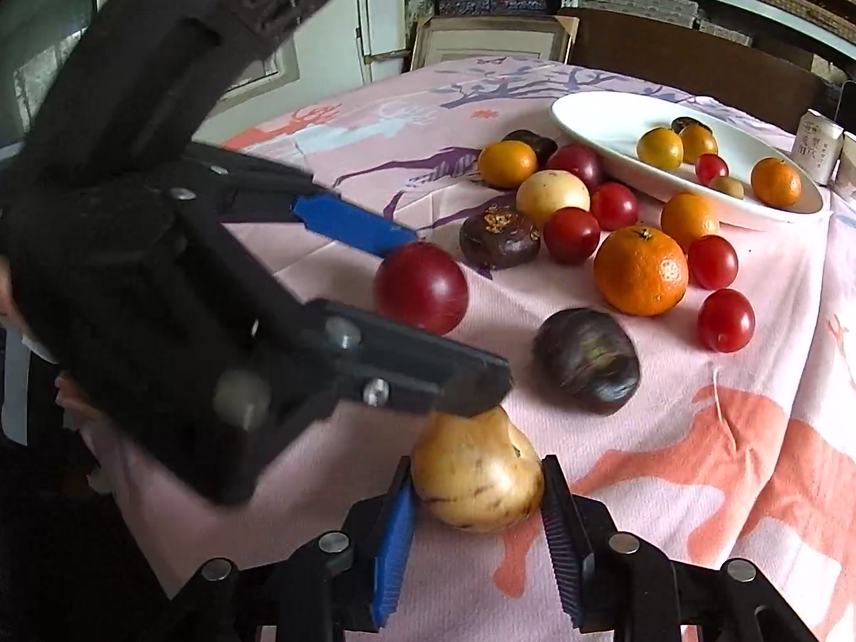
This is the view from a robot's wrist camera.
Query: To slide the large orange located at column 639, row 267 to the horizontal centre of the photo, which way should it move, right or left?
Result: left
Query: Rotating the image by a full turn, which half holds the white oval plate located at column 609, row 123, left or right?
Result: right
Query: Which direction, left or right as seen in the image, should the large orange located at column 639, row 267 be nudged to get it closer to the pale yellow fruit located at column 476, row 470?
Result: left
